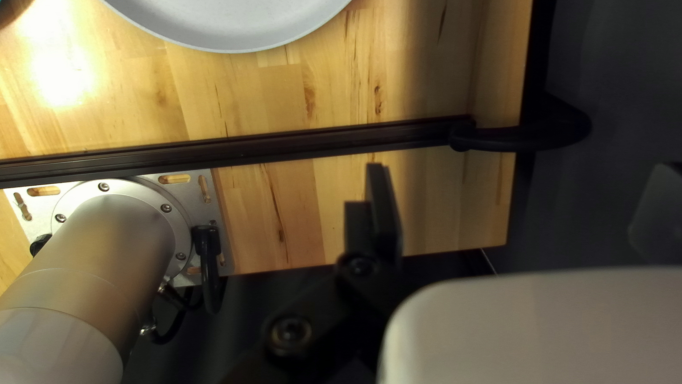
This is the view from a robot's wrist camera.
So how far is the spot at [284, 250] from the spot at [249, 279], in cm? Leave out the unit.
8.4
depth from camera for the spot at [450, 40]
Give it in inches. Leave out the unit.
14.3
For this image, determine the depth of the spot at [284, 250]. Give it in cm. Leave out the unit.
45.0
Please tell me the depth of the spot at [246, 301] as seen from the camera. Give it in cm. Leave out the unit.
52.2
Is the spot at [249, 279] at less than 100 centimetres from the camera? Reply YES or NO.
YES
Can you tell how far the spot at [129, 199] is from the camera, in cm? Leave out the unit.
39.0
